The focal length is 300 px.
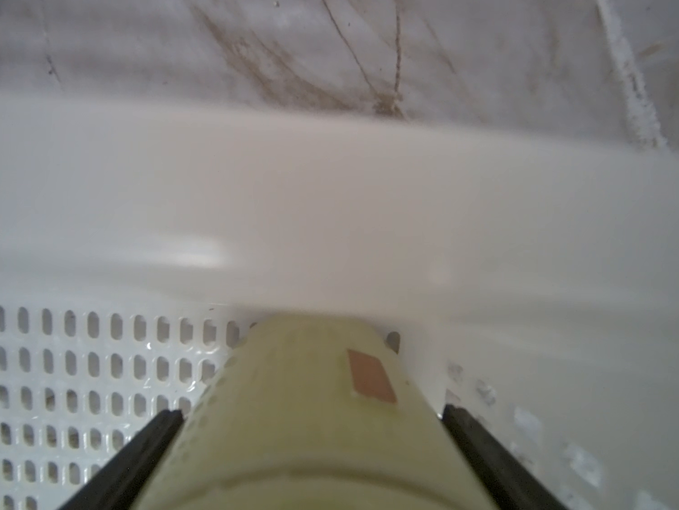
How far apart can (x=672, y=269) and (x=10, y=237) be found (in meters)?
0.278

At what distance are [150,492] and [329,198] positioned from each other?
99mm

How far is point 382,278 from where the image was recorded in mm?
130

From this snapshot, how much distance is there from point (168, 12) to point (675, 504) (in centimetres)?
29.5

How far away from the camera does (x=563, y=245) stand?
0.446 feet

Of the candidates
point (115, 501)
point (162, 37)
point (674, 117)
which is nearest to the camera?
point (115, 501)

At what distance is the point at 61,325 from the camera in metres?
0.119

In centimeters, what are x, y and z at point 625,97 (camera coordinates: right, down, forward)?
(11.3, -5.9, 13.1)

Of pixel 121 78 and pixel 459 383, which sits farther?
pixel 459 383

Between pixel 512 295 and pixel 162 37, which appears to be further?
pixel 512 295

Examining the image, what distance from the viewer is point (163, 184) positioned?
118mm

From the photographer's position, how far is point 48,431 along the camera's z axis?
0.406 feet

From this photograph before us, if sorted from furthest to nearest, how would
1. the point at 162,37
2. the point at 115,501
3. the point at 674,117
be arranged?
the point at 674,117
the point at 162,37
the point at 115,501

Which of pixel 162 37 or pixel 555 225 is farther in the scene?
pixel 555 225

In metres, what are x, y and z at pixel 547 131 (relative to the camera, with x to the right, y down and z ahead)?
(0.083, -0.046, 0.130)

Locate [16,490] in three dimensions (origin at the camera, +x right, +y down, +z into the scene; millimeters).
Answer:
(-144, 98, 124)

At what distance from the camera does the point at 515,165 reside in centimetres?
13.0

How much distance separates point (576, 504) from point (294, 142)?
19.6 centimetres

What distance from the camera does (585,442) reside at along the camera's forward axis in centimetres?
14.5

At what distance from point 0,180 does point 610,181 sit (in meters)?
0.249

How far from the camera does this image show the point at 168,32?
0.367 ft

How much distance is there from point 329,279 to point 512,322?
0.266 ft

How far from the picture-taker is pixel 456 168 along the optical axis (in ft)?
0.421
